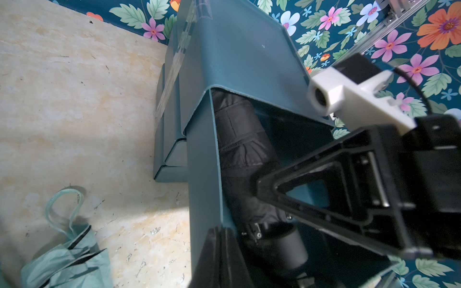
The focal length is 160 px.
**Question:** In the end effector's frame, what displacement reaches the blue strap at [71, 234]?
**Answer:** 0.193 meters left, then 0.099 meters down, then 0.072 meters forward.

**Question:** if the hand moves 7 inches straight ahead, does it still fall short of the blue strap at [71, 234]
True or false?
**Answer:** False

